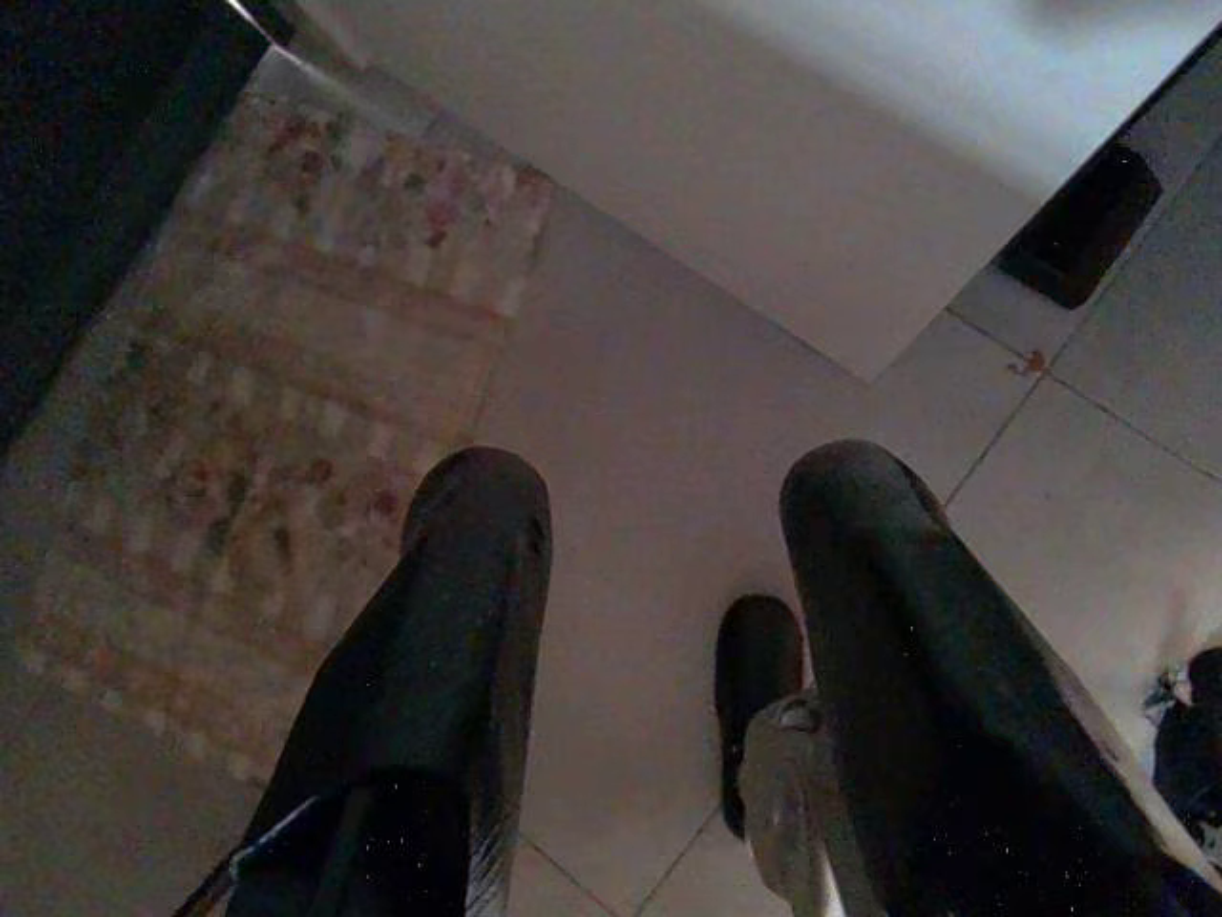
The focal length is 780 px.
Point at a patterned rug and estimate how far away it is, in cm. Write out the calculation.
Location: (316, 310)
Endpoints: (114, 707), (411, 140)
Span in the image = √((411 - 114)² + (707 - 140)²) = 640 px
Physical span ≈ 61.3 cm
Depth = focal length · physical span / span in the image = 780 · 61.3 / 640 = 74.7 cm
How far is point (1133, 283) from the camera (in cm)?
59.4
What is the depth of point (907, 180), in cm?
28.9
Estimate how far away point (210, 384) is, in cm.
74.8
